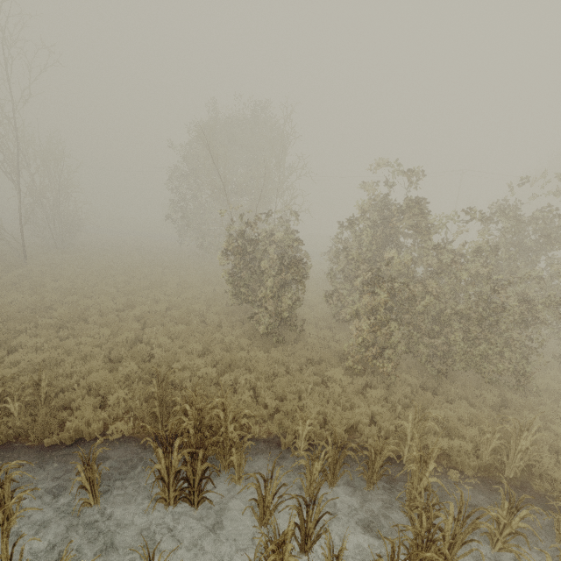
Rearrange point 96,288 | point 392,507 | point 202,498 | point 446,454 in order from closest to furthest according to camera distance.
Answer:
point 202,498 → point 392,507 → point 446,454 → point 96,288

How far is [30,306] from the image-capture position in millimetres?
12484

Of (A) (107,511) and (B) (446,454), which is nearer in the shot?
(A) (107,511)

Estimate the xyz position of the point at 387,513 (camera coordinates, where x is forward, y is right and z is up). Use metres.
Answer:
(5.41, 2.06, -4.49)

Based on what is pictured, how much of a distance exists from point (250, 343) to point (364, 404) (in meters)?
4.57

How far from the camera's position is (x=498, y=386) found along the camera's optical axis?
8656 millimetres

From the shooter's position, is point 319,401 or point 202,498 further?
point 319,401

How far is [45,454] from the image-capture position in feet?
19.6

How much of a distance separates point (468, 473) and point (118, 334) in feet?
37.4

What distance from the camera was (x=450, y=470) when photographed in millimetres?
6145

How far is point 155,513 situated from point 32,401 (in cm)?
383

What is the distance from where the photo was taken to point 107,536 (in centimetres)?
475

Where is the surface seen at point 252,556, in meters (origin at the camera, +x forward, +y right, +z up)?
(4.64, -0.46, -4.56)

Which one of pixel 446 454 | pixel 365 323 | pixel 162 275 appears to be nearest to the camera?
pixel 446 454

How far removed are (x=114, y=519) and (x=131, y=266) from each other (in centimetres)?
1896

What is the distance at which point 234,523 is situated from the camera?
5062 millimetres

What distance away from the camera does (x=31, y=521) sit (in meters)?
4.86

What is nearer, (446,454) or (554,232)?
(446,454)

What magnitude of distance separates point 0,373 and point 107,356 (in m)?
2.67

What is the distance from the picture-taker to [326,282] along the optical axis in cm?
2231

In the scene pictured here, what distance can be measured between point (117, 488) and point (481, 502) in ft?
23.9

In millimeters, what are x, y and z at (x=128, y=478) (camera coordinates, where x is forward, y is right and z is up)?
(5676, -3077, -4000)

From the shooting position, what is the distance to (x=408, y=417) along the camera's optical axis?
7.45 metres
